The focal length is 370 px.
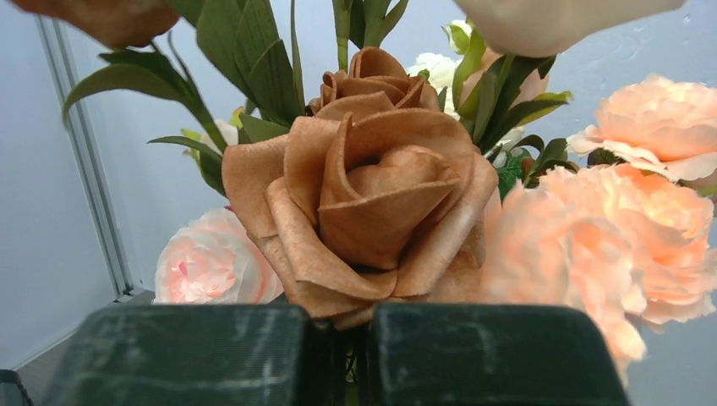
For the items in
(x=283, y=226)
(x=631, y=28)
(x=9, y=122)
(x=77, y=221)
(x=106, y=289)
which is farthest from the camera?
(x=106, y=289)

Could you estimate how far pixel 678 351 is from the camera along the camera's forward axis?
473 mm

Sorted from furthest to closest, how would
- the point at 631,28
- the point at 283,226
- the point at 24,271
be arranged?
the point at 24,271 → the point at 631,28 → the point at 283,226

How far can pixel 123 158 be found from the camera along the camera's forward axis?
28.54 inches

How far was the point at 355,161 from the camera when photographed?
7.4 cm

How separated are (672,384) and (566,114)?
0.397 meters

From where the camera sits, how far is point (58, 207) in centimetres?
71.2

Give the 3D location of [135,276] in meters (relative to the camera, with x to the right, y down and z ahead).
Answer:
(-0.525, 0.168, 0.847)

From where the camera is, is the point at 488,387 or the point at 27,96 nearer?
the point at 488,387

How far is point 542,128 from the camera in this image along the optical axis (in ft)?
1.435

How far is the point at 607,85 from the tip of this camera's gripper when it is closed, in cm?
40.1

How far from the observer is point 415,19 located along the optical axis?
18.00 inches

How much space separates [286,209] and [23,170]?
0.832 metres

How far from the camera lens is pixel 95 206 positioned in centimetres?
77.1

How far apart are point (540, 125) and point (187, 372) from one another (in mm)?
480

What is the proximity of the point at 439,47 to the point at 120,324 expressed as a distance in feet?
1.603

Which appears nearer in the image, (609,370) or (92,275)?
(609,370)

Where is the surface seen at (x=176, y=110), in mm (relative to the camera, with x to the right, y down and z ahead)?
(-323, -164, 637)

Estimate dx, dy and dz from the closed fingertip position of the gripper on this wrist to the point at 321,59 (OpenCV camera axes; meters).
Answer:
(-0.052, -0.220, 0.364)

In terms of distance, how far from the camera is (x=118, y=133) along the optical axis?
27.76 inches

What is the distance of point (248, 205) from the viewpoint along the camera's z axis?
7.4 centimetres

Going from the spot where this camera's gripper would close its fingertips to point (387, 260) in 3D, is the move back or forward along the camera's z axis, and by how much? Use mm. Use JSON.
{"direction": "back", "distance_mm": 75}

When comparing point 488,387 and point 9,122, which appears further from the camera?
point 9,122

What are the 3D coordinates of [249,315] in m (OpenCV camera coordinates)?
(-0.011, 0.011, 0.035)

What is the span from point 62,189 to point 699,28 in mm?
1001

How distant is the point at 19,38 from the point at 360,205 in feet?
2.781

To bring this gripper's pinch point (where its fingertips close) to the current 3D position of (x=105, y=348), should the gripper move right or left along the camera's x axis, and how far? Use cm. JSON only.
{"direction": "left", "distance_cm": 1.9}
